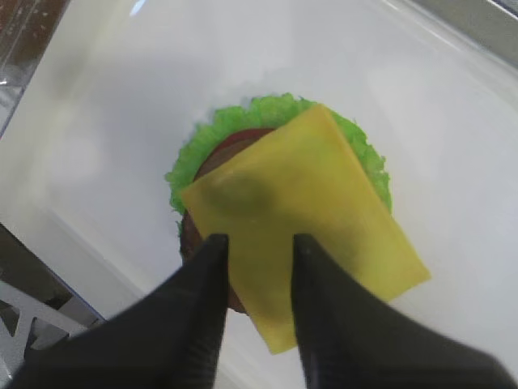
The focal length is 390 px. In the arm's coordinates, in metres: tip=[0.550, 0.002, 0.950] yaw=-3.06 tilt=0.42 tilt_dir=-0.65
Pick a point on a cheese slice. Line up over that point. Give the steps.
Cheese slice: at (299, 180)
Spot straight below the gripper: (319, 222)
Offset right in the picture ≈ -0.001 m
Offset up in the picture ≈ 0.029 m
Picture right, in the arm's axes = (cos(yaw), sin(yaw)) = (cos(-3.06), sin(-3.06)) = (-0.997, -0.082)
Picture up, in the arm's axes = (-sin(yaw), cos(yaw)) = (0.082, -0.997)
Move = offset right * picture right + offset up * picture up = -0.001 * (-0.997, -0.082) + 0.029 * (0.082, -0.997) = (0.003, -0.029) m
Target = tip + move = (0.550, 0.002) + (0.003, -0.029) = (0.553, -0.027) m
Distance to move = sqrt(0.003^2 + (-0.029)^2) = 0.029 m
Already lined up (within 0.02 m)? 0.029 >= 0.02, so no
